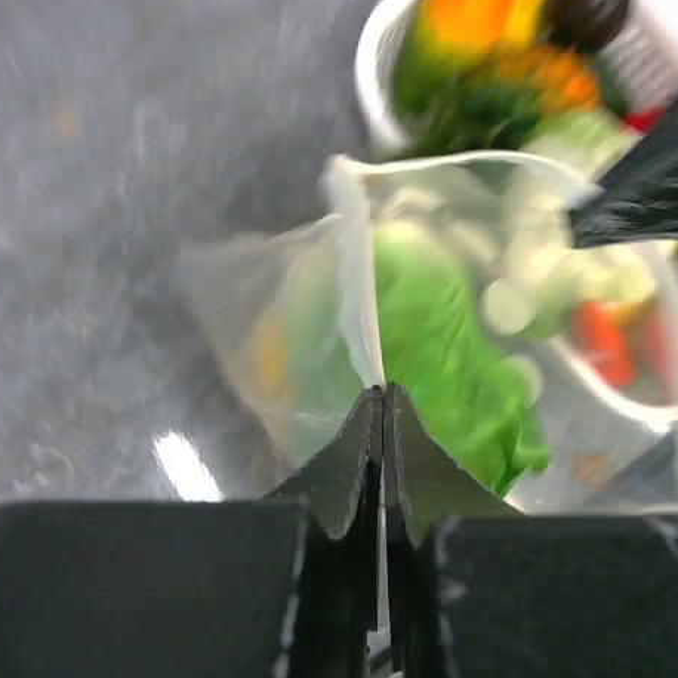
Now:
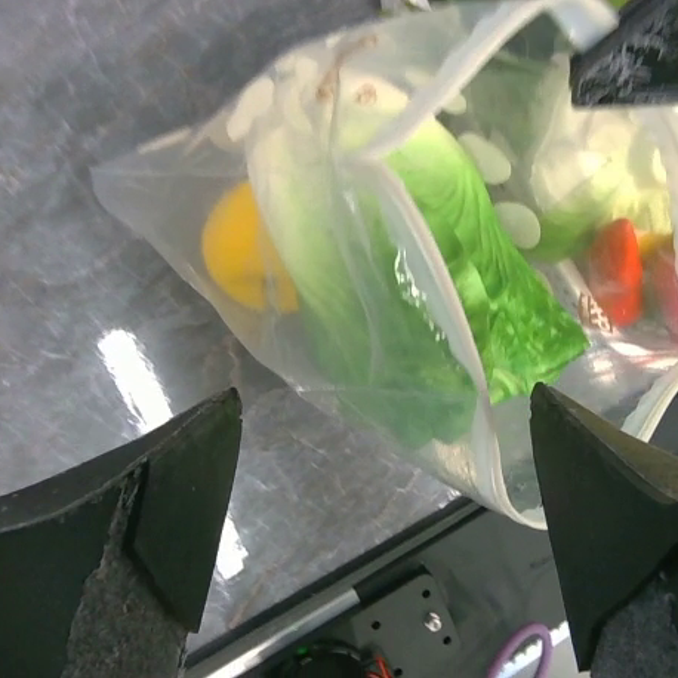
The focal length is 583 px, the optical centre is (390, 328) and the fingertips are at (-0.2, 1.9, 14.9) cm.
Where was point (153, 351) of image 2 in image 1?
[207, 456]
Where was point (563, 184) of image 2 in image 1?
[538, 272]
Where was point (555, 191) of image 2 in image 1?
[534, 278]
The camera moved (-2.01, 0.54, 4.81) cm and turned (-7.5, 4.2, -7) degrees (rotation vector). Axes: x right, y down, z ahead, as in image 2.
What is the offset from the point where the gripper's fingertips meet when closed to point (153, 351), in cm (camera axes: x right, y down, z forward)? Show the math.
Same point in image 1: (207, 456)
Lens distortion: small
With the camera's turn undone = (207, 456) rotated by (7.5, -4.2, 7) degrees = (153, 354)
Parallax in y = 354 - 351 = 3 px, too small to triangulate
Depth by eye ≈ 34.9 cm
Right of the camera = (x - centre x) · depth / focal length = (153 - 390) · 34.9 / 583 = -14.2 cm
Down from the camera = (y - centre y) · depth / focal length = (351 - 328) · 34.9 / 583 = 1.4 cm
From the fingertips = (right, down, depth) - fingertips = (-14.2, 1.4, 34.9) - (-0.2, 1.9, 14.9) = (-14.0, -0.5, 20.0) cm
Between the fingers? no
